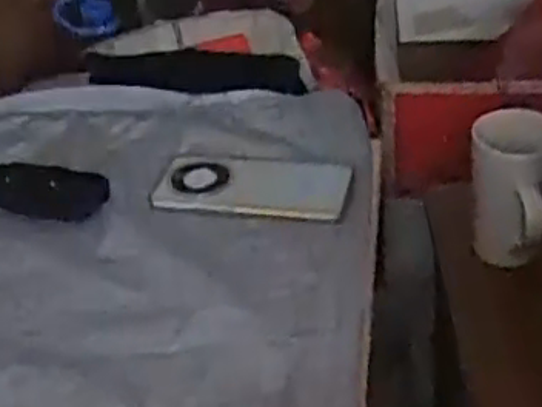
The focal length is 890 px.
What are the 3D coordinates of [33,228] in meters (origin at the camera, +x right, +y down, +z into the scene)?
(-0.189, 0.020, 0.703)

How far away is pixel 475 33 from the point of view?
1.781 m

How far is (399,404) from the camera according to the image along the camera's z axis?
46.14 inches

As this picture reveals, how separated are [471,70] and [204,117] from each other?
3.825 feet

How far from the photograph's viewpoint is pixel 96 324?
2.024 ft

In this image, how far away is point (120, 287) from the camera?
25.46 inches

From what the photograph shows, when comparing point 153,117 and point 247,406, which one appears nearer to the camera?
point 247,406

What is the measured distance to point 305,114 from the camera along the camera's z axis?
31.72 inches

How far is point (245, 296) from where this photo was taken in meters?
0.626

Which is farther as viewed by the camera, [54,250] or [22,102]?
[22,102]

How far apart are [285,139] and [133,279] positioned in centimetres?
21.3

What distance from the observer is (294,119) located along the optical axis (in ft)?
2.635

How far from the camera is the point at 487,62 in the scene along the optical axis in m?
1.865

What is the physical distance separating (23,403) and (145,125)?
0.334 metres

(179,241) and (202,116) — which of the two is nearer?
(179,241)

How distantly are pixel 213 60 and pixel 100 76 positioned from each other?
0.520 feet

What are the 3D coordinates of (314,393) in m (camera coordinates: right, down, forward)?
(0.027, 0.119, 0.556)

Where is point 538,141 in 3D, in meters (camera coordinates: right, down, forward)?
(0.250, -0.059, 0.837)

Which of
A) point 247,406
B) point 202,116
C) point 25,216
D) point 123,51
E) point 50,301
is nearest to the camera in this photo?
point 247,406

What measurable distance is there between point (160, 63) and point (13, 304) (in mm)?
675

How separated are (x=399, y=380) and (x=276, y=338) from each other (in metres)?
0.605

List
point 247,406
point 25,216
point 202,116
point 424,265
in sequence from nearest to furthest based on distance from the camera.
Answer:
point 247,406 → point 25,216 → point 202,116 → point 424,265

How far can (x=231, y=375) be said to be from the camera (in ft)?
1.885
